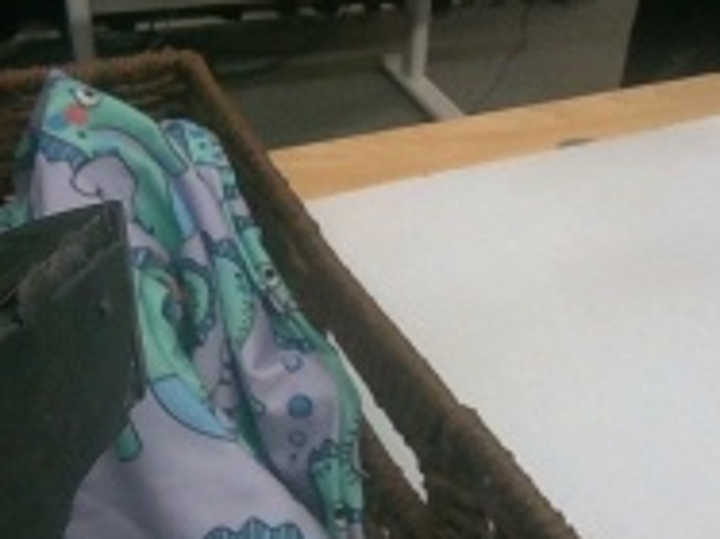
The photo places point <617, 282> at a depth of 0.457m.
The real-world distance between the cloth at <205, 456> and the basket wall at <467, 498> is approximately 0.078m.
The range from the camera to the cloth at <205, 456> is 0.252m.
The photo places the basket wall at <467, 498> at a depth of 0.225m.
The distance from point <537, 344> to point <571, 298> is 0.044m.
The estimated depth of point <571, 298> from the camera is 0.443m.
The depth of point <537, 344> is 0.414m.
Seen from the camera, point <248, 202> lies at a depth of 0.328m.
